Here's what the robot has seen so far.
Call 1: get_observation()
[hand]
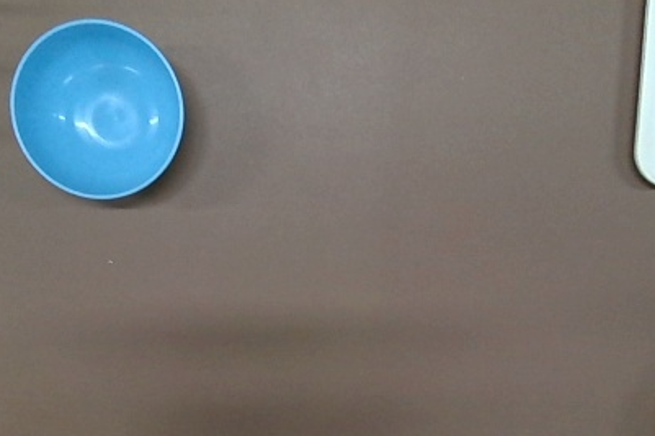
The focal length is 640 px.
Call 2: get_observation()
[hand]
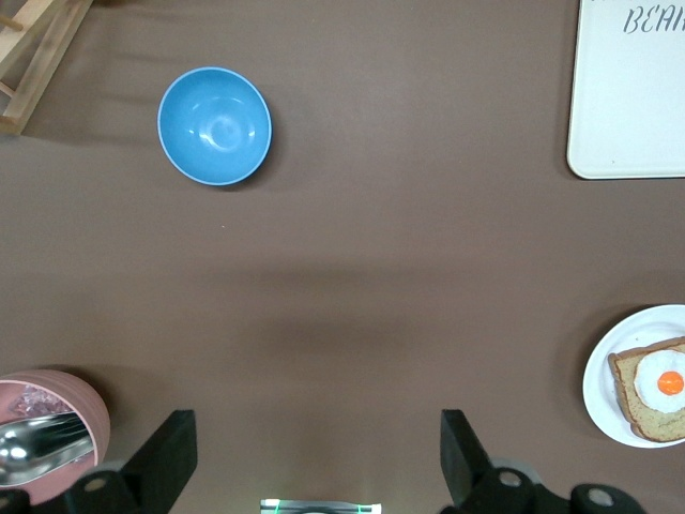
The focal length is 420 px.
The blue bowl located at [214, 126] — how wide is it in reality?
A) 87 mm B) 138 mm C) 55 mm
B
